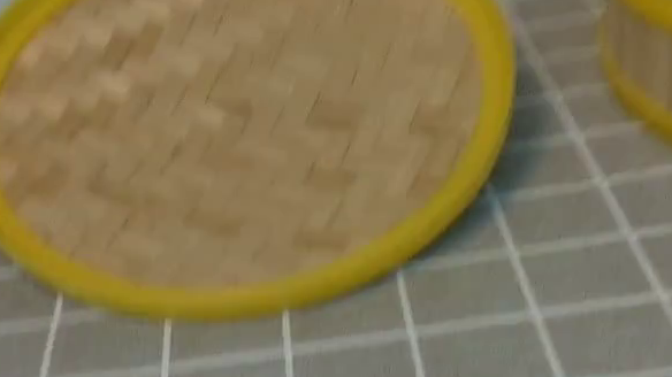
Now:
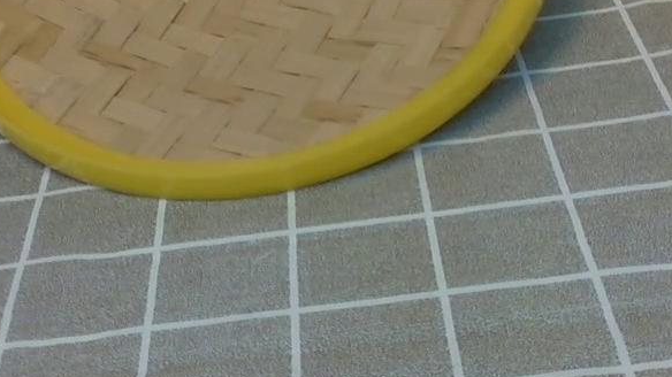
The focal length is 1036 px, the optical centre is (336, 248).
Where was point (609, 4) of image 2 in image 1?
[566, 130]
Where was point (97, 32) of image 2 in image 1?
[102, 171]
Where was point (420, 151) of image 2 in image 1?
[402, 273]
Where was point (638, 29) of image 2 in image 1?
[593, 154]
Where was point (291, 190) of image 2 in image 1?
[285, 312]
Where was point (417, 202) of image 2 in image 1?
[400, 321]
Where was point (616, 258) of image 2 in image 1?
[581, 369]
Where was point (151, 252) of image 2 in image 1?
[159, 372]
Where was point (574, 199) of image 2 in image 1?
[542, 315]
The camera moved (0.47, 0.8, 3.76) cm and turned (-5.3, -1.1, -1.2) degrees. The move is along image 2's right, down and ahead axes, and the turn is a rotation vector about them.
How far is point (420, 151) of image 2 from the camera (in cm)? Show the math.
Match in image 1: (402, 273)
Lens distortion: small
Corrected for the turn = (402, 273) rotated by (5.3, 1.1, 1.2) degrees = (423, 179)
Disparity in y = 179 - 151 = 28 px
Pixels from centre = 179 - 248 = -69 px
Depth = (focal length · move down - pixels from centre · move ahead) / disparity = (1036 · 0.8 - (-69) · 3.76) / 28 = (828.8 - (-259.44)) / 28 = 1088.24 / 28 = 38.9 cm
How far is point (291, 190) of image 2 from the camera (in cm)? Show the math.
Match in image 1: (285, 312)
Lens distortion: small
Corrected for the turn = (285, 312) rotated by (5.3, 1.1, 1.2) degrees = (305, 215)
Disparity in y = 215 - 190 = 25 px
Pixels from centre = 215 - 248 = -33 px
Depth = (focal length · move down - pixels from centre · move ahead) / disparity = (1036 · 0.8 - (-33) · 3.76) / 25 = (828.8 - (-124.08)) / 25 = 952.88 / 25 = 38.1 cm
